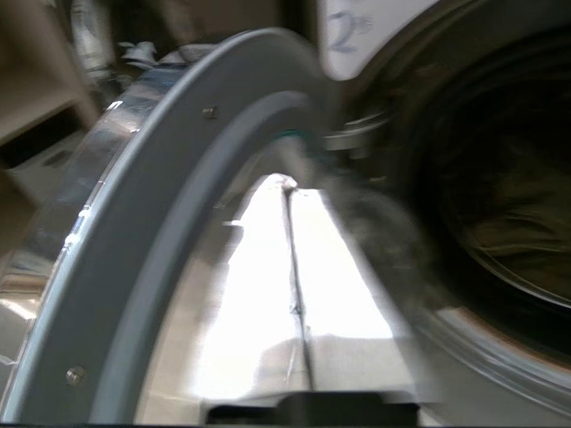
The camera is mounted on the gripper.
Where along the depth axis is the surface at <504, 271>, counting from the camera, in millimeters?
634 mm
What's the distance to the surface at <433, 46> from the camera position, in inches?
16.2 in
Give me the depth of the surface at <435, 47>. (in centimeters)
41.1 cm
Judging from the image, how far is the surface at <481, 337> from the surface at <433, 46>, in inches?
17.4 in
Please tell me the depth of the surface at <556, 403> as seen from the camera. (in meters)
0.607 m
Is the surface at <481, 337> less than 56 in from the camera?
yes
